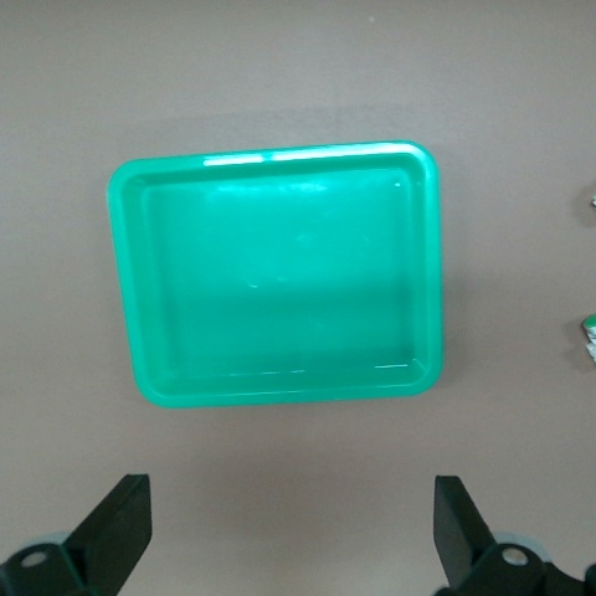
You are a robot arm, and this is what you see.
For the fingers to point straight at the green tray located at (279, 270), how much horizontal and vertical travel is needed, in millimeters?
Left: 38 mm, then up: 67 mm.

Give the along-axis distance from the fingertip plane to the green tray. Give it in millimeters.
364 mm.

